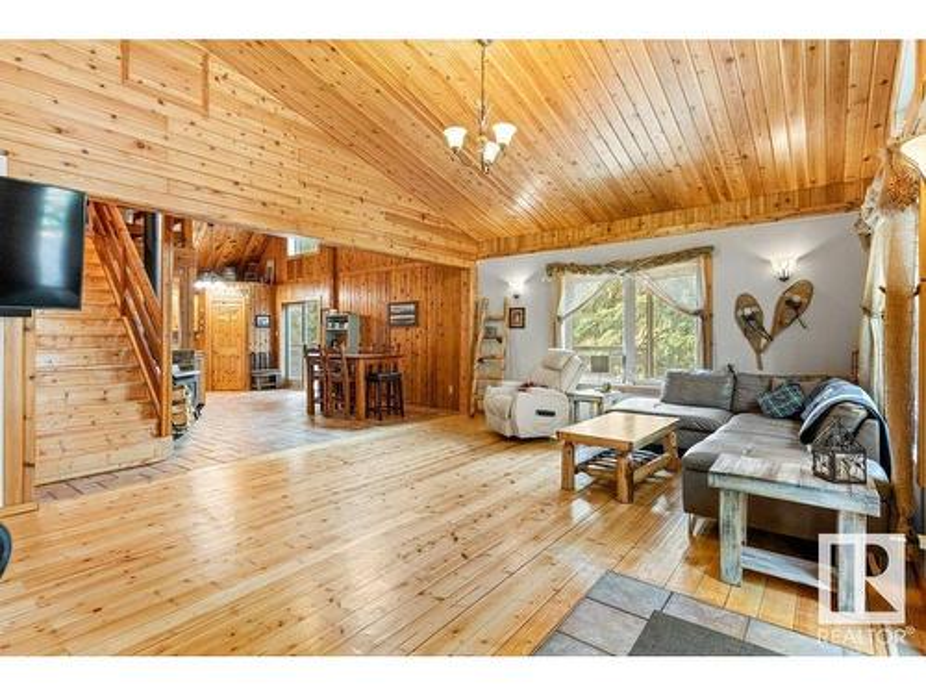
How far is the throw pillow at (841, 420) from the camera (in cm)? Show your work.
Endpoints: (813, 441), (867, 411)
Physical size ≈ 37.6 cm
Apparent size = sqrt((867 - 813)^2 + (441 - 411)^2) = 62 px
Focal length ≈ 450 px
Distance from the camera = focal length * physical size / apparent size = 450 * 37.6 / 62 = 272.9 cm
